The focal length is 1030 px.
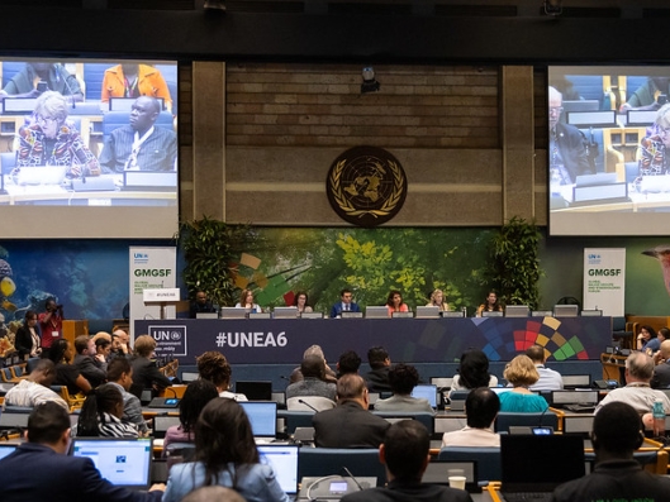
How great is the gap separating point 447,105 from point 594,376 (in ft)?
20.7

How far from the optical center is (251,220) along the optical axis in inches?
707

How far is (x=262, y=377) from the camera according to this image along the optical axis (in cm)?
1374

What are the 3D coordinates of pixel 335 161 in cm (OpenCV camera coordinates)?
(0, -158, 1811)

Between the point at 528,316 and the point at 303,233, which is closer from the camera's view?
the point at 528,316

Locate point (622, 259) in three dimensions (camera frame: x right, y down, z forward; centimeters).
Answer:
(506, 16, 1807)

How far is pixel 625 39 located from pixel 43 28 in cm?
869

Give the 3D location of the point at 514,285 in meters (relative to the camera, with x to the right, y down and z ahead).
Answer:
(3.10, 0.59, 17.72)

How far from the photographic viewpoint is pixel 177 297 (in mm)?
14845

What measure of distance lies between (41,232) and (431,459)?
12.9 metres

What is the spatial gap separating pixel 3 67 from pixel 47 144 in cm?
145

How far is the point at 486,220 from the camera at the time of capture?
18.3 meters

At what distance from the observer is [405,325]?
14.2m

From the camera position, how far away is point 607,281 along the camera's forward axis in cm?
1812

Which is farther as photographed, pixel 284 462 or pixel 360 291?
pixel 360 291

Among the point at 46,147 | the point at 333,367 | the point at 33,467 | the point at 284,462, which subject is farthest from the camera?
the point at 46,147

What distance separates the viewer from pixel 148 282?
1688 centimetres

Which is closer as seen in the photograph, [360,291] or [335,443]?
[335,443]

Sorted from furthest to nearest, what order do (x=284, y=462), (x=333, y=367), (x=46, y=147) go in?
1. (x=46, y=147)
2. (x=333, y=367)
3. (x=284, y=462)

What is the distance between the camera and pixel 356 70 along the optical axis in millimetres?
18263

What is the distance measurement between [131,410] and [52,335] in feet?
32.4

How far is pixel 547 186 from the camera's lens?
1810cm

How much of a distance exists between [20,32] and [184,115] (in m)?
3.51
